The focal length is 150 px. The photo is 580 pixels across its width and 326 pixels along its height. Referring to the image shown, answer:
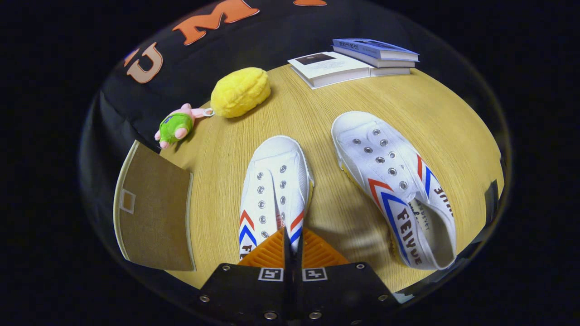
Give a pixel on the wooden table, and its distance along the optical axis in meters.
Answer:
(344,213), 0.160 meters

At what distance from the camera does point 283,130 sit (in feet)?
0.840

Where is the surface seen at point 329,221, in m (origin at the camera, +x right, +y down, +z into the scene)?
(0.041, 0.070, 0.160)

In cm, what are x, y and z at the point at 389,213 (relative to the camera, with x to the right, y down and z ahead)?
(8.4, 4.5, 10.5)

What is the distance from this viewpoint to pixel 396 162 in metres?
0.121

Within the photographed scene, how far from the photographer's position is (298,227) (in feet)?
0.403

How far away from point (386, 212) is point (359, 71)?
1.155 ft

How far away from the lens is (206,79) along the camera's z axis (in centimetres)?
48.8

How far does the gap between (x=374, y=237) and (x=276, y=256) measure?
11.4cm

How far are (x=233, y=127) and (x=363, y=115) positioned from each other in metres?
0.287

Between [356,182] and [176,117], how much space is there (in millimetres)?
525

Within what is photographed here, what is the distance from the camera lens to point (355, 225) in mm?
149

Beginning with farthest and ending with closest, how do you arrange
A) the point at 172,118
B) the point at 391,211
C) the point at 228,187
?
the point at 172,118 → the point at 228,187 → the point at 391,211

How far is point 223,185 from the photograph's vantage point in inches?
9.44

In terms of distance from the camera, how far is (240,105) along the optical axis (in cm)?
27.4

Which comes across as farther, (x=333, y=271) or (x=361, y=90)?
(x=361, y=90)

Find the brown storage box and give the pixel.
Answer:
[154, 213]

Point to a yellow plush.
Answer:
(240, 92)

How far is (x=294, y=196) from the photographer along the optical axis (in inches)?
5.36

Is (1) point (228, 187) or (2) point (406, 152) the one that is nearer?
(2) point (406, 152)
